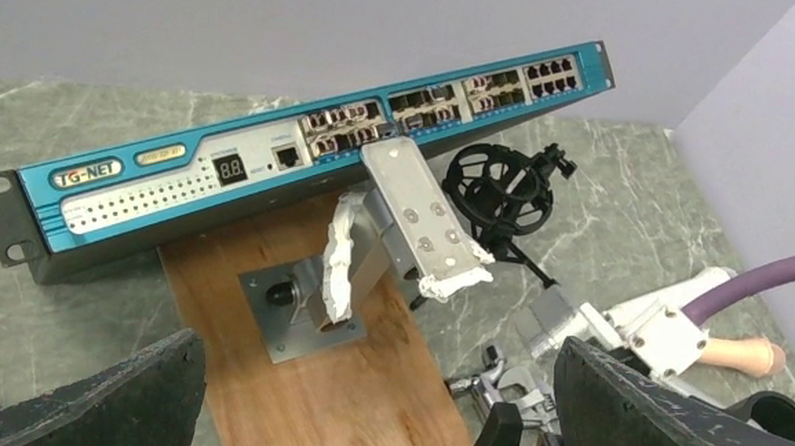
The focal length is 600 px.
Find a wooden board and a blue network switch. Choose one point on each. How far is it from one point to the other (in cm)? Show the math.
Wooden board: pixel (338, 421), depth ≈ 54.3 cm
Blue network switch: pixel (94, 205), depth ≈ 29.2 cm
Gap in the image plane ≈ 19.2 cm
Depth gap = 54.3 − 29.2 = 25.1 cm
Total distance = √(gap in the image plane² + depth gap²) = √(19.2² + 25.1²) = 31.6 cm
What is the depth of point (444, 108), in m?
0.414
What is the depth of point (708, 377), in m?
0.743
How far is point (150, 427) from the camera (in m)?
0.116
